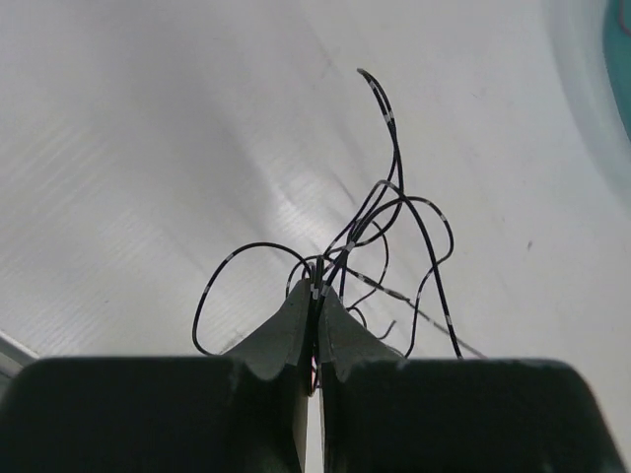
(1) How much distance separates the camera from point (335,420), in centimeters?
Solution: Point (335,420) sits about 5 centimeters away.
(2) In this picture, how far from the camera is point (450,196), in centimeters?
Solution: I'd estimate 24 centimeters.
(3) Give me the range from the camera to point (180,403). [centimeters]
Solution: Its depth is about 3 centimeters.
